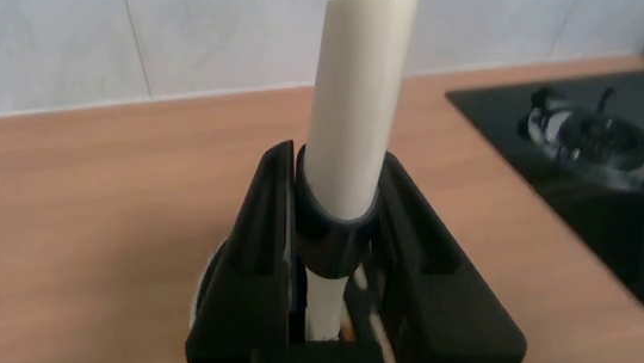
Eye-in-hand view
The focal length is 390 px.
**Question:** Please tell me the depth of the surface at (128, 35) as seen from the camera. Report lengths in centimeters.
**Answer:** Estimated at 57.6 cm.

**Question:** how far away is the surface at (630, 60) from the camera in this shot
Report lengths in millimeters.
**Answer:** The camera is 923 mm from the surface at (630, 60).

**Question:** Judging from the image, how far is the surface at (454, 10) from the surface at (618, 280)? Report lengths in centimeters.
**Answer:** It comes to 50.2 cm.

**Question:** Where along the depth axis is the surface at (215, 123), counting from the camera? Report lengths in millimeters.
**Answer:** Estimated at 593 mm.

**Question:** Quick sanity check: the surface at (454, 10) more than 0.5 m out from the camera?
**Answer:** yes

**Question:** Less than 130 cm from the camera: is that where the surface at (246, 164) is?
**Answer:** yes

